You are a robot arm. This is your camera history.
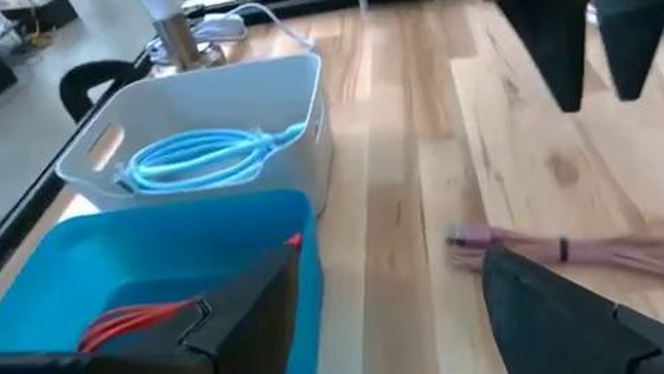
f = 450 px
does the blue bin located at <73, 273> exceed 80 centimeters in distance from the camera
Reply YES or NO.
NO
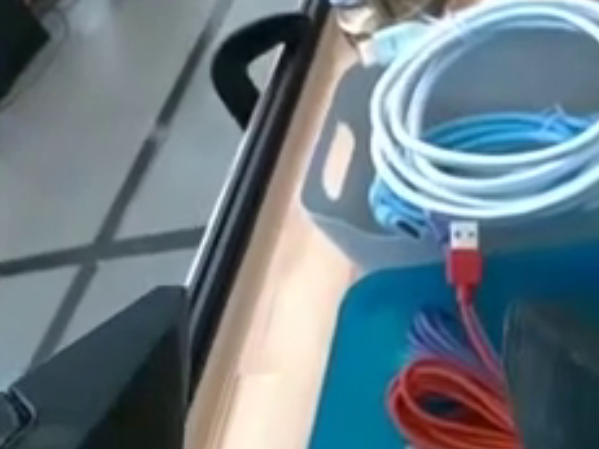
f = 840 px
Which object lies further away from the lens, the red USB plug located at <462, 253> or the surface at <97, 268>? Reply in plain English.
Looking at the red USB plug located at <462, 253> and the surface at <97, 268>, the one further back is the surface at <97, 268>.
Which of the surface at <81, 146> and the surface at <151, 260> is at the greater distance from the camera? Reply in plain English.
Between the surface at <81, 146> and the surface at <151, 260>, the more distant from the lens is the surface at <81, 146>.
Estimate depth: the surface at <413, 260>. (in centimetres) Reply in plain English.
Along the camera's viewing axis, the surface at <413, 260> is 43.4 centimeters out.
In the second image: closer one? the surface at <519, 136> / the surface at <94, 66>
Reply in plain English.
Comparing the surface at <519, 136> and the surface at <94, 66>, the smaller distance from the camera belongs to the surface at <519, 136>.
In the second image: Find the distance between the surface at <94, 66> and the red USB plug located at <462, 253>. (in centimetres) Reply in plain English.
The surface at <94, 66> and the red USB plug located at <462, 253> sit about 349.6 centimeters from each other.
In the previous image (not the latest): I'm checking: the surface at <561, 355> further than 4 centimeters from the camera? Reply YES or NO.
YES
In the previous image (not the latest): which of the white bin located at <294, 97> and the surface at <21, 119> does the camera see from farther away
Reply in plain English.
Of the white bin located at <294, 97> and the surface at <21, 119>, the one farther from the camera is the surface at <21, 119>.
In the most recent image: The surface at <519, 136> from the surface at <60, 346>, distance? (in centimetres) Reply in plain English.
Straight-line distance, the surface at <519, 136> to the surface at <60, 346>: 199.3 centimeters.
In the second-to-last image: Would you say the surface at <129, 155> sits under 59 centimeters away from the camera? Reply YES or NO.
YES
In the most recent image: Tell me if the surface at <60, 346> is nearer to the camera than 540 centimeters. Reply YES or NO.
YES
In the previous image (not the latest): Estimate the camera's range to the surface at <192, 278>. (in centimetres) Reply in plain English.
The range from the camera to the surface at <192, 278> is 34.4 centimeters.
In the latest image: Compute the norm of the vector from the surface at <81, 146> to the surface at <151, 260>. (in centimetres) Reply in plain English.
Taking depth into account, the surface at <81, 146> and the surface at <151, 260> are 94.8 centimeters apart.
